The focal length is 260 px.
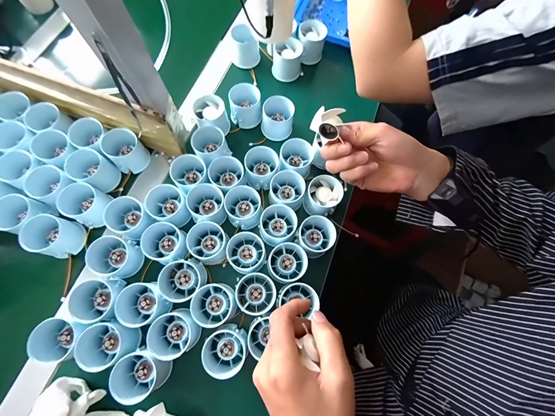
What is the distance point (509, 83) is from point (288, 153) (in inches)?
11.65

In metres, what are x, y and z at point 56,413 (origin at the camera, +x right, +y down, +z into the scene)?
(-0.244, 0.227, 0.284)

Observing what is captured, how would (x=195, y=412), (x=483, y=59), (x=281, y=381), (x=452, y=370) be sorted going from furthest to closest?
1. (x=452, y=370)
2. (x=195, y=412)
3. (x=483, y=59)
4. (x=281, y=381)

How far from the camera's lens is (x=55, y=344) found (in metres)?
0.323

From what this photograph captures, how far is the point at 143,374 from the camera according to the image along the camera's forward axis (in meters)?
0.313

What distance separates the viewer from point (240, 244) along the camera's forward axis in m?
0.391

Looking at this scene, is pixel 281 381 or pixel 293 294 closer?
pixel 281 381

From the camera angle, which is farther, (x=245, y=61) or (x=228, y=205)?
(x=245, y=61)

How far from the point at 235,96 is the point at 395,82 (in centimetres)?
25.0

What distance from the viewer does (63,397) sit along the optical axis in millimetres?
297

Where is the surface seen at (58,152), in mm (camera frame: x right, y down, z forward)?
(-347, -88, 407)

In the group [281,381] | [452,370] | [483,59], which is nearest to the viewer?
[281,381]

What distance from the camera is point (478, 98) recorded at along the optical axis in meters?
0.338

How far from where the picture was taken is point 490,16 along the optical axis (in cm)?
29.4

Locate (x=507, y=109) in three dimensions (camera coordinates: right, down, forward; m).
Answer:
(0.313, -0.134, 0.351)

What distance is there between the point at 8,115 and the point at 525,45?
71.2 centimetres

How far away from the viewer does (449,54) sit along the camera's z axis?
0.304m

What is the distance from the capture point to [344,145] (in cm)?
30.1

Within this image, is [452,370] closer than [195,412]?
No

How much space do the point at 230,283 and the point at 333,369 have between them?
0.206m

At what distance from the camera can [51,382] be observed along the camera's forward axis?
325 mm

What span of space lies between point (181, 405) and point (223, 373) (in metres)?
0.083

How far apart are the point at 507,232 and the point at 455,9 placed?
1.715 feet
